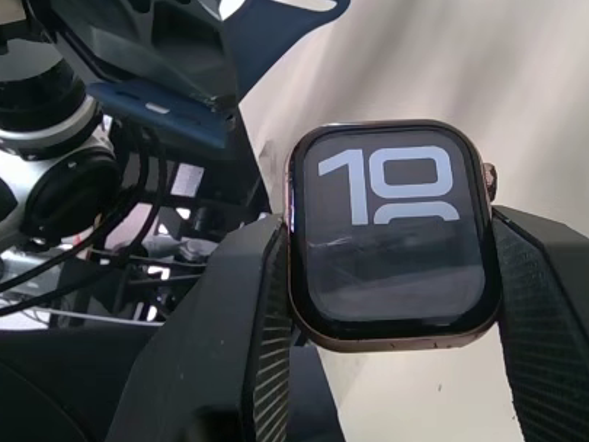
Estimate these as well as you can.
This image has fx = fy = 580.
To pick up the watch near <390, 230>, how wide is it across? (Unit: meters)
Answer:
0.033 meters
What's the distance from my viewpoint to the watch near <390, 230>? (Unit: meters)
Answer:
0.094 meters
